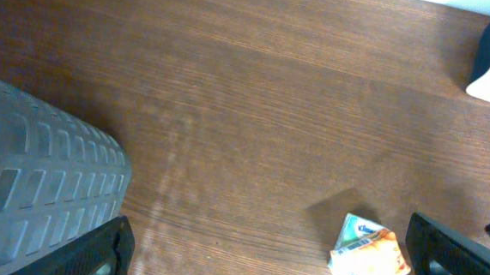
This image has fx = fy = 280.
How far does the grey ribbed basket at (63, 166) lie from the point of view of this shot? Round it.
It's about 0.22 m away.

Should you shift left or right to be lined up with the grey ribbed basket?
The grey ribbed basket? left.

